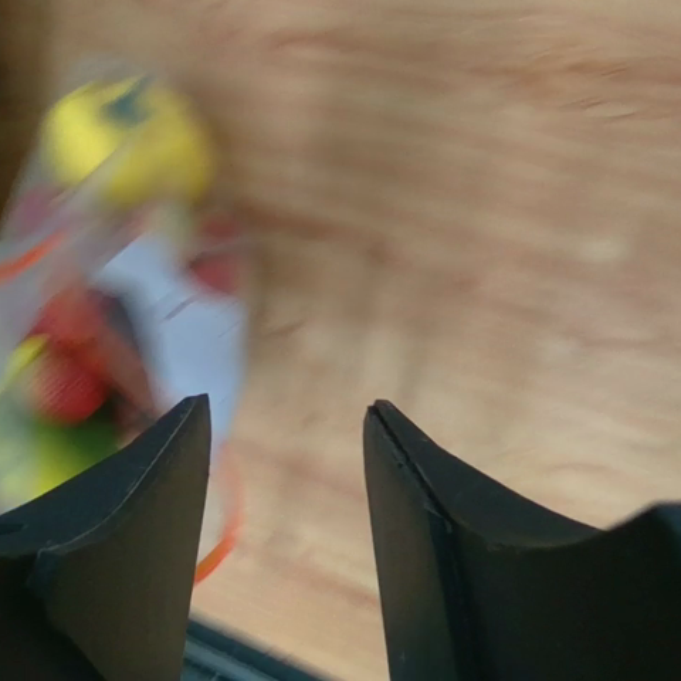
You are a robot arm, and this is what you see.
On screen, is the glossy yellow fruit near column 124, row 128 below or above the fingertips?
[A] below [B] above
B
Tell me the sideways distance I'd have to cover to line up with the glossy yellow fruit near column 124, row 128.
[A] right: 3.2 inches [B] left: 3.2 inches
B
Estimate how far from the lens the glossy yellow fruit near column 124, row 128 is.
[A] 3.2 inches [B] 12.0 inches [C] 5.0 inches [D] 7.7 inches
B
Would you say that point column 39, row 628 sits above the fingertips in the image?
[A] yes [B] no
B
